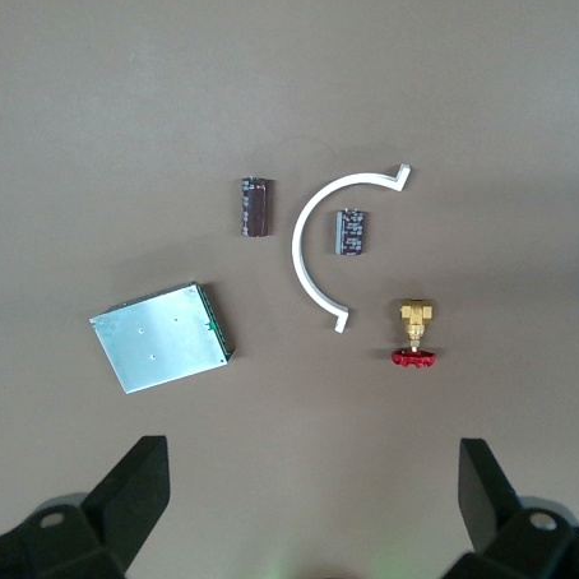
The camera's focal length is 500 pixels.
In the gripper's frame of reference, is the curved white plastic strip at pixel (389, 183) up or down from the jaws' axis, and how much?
131 mm up
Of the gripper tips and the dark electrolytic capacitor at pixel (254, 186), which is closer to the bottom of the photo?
the gripper tips
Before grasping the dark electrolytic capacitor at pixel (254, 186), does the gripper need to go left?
yes
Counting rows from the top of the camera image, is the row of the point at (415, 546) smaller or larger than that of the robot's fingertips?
larger
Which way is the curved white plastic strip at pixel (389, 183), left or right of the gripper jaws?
right
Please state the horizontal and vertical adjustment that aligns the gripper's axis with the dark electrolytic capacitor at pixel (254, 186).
85 mm to the left, 127 mm up
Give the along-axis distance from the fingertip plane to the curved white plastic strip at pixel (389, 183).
369 mm
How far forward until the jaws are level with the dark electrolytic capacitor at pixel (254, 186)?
368 mm
